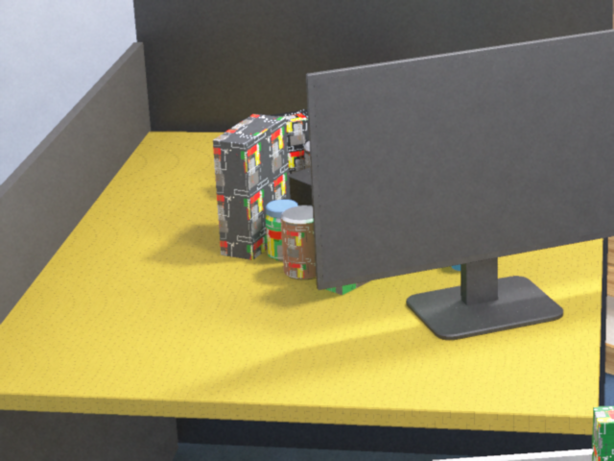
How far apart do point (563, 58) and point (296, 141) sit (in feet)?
2.402

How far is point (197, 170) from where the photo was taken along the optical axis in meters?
3.399

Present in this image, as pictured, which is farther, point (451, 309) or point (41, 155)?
point (41, 155)

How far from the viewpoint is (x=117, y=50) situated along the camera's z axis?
564.2 centimetres

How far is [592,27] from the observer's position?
11.210 feet

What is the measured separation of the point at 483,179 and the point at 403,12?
35.90 inches

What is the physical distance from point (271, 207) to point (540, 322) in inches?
21.05

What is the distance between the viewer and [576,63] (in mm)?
2622

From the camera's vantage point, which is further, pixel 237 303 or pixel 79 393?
pixel 237 303

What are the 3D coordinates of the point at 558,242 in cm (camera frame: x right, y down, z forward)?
(40.7, 1.9, 272.8)

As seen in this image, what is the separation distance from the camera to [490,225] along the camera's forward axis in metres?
2.675

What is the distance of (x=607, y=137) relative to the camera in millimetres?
2688

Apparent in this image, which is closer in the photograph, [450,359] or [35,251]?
[450,359]

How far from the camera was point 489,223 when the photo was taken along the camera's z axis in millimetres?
2673

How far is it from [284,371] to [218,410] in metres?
0.133

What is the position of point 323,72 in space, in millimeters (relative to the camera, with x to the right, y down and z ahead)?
(25, -233, 2493)

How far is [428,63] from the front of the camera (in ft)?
8.336
